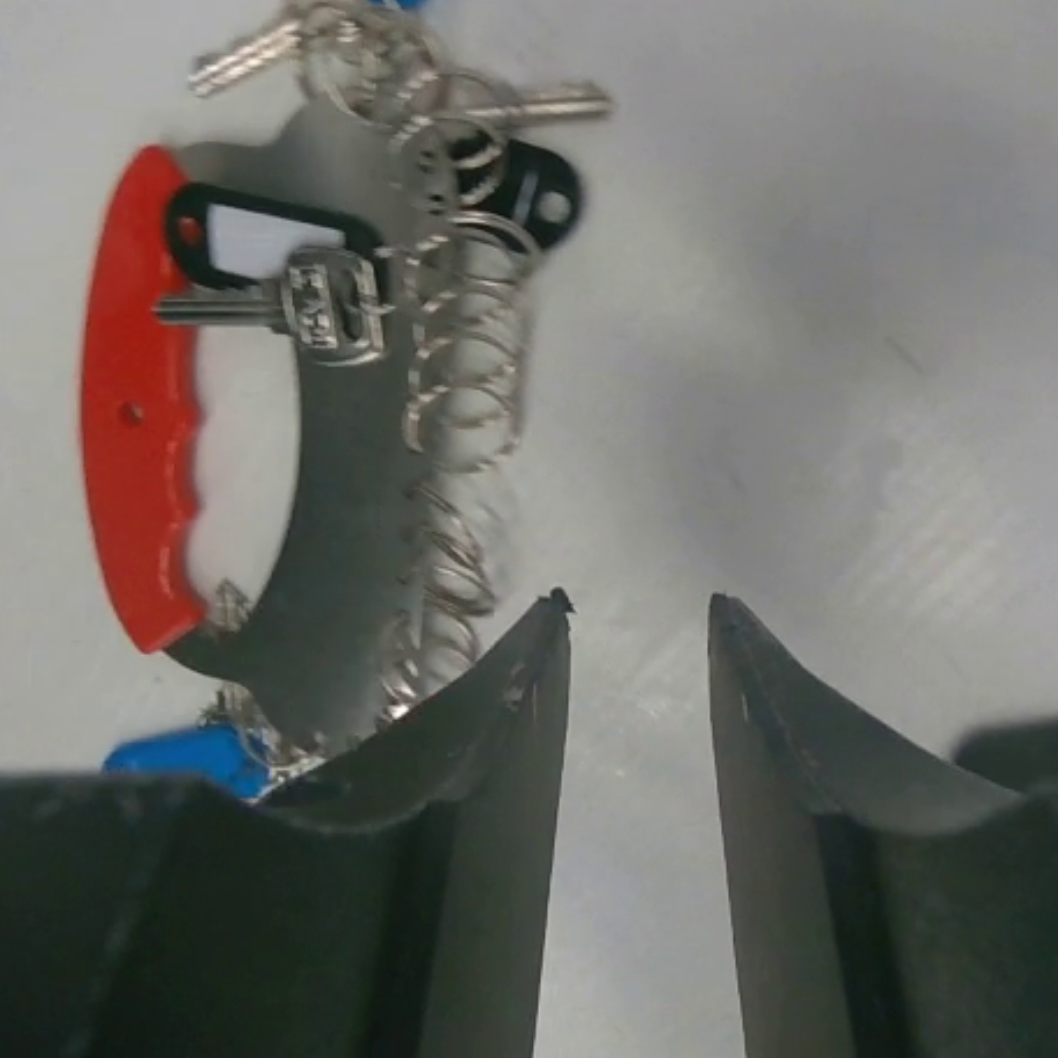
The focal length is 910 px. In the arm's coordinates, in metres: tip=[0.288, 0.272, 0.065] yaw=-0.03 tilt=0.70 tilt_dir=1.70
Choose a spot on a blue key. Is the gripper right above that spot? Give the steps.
Blue key: pixel (207, 750)
Where the gripper would land: (673, 546)
Error right in the picture ~ -0.116 m
Error up in the picture ~ -0.055 m
Picture right, in the arm's axes = (cos(yaw), sin(yaw)) = (cos(-0.03), sin(-0.03)) = (1.000, -0.030)
Picture up, in the arm's axes = (-sin(yaw), cos(yaw)) = (0.030, 1.000)
Move = error right * picture right + error up * picture up = -0.116 * (1.000, -0.030) + (-0.055) * (0.030, 1.000) = (-0.118, -0.052) m
Goal = tip + move = (0.288, 0.272) + (-0.118, -0.052) = (0.170, 0.220) m
Distance to move = sqrt((-0.118)**2 + (-0.052)**2) = 0.129 m
Lined up (within 0.02 m)? 0.129 >= 0.02, so no
